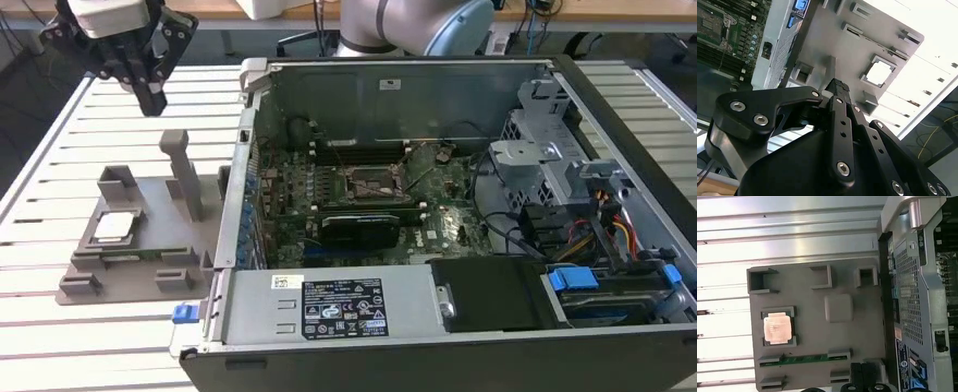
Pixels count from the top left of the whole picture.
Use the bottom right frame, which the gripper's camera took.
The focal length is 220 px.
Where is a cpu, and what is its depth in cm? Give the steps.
Pixel: (778, 328)
Edges: (776, 313), (779, 344)
Size in pixels = √((779 - 776)² + (344 - 313)²) = 31 px
Actual size ≈ 5.0 cm
Distance from the camera = focal length × actual size / size in pixels = 220 × 5.0 / 31 = 35.5 cm
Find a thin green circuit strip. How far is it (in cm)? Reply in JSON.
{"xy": [805, 359], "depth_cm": 34.9}
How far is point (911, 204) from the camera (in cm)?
21.8
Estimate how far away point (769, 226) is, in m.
0.376
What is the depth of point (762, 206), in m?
0.377
